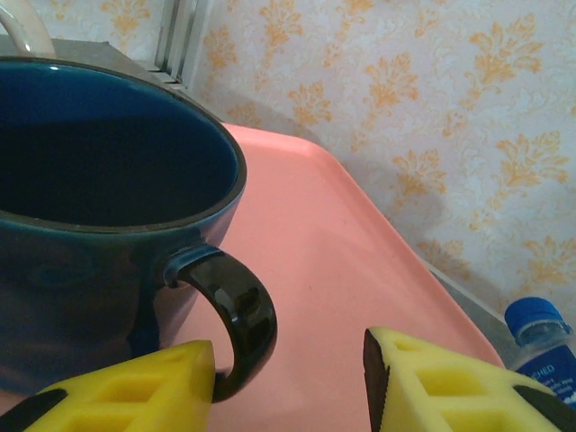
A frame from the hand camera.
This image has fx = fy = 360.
Operator: To stop the dark blue mug at [122, 179] from being pushed sideways into the white mug at [21, 20], which side of the dark blue mug at [122, 179] should a stopper go on, right or left, as the camera sees it?
Robot: Left.
Operator: Which half of the photo could be discarded by mistake without losing the dark blue mug at [122, 179], right or left?
Robot: Right.
